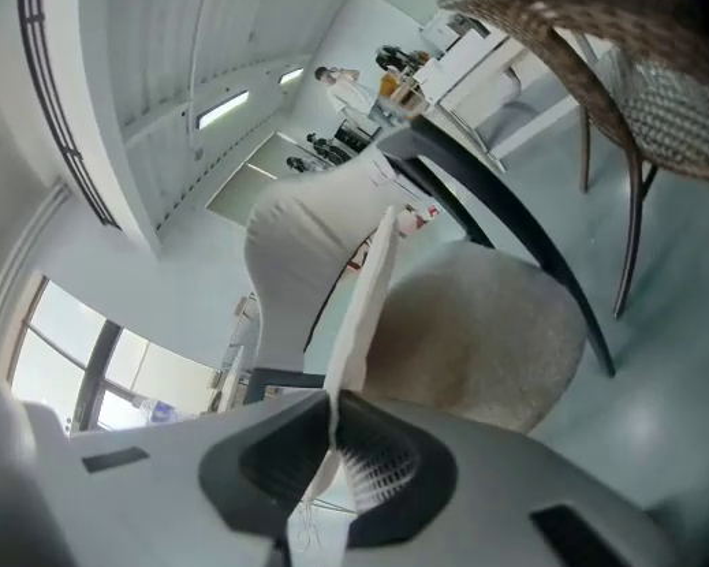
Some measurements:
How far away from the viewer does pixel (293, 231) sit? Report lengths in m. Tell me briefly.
Close to 0.46 m.
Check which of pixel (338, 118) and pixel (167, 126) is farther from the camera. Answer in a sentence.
Pixel (338, 118) is the farther one.
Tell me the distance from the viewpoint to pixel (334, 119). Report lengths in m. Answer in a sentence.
It's about 4.91 m away.
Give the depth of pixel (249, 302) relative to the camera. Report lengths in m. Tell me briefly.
2.69 m.
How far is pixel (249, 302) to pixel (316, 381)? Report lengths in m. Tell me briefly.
Approximately 2.64 m.
